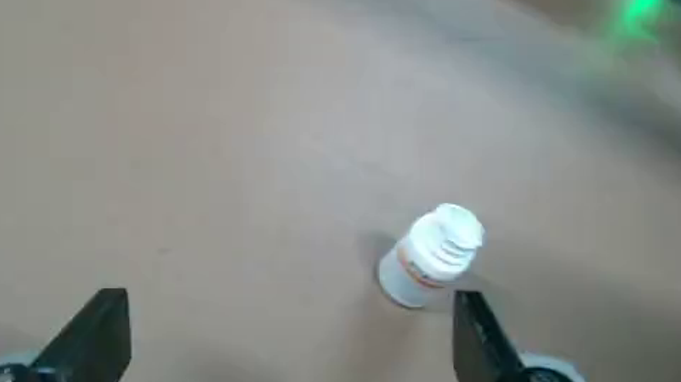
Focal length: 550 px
- grip width for the vitamin box near [432, 256]: 3.2 cm
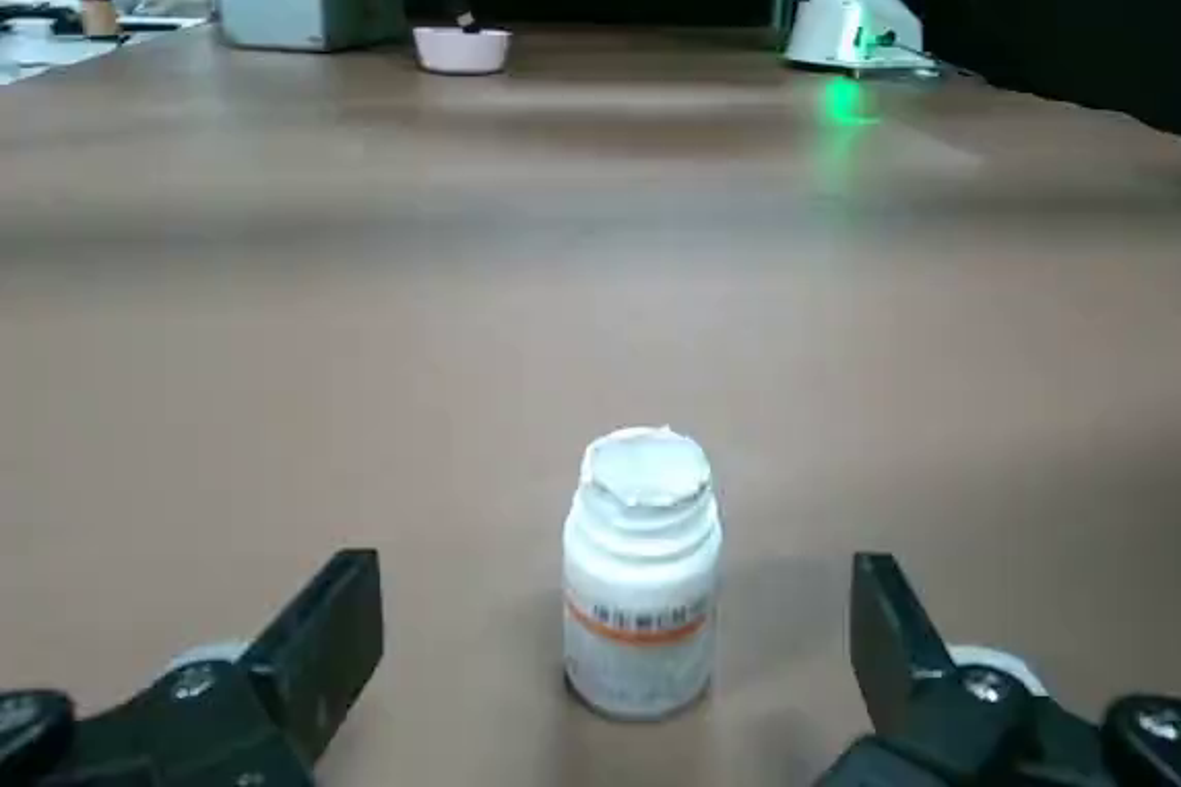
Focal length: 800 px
- grip width for the small white bottle near [643, 604]: 3.2 cm
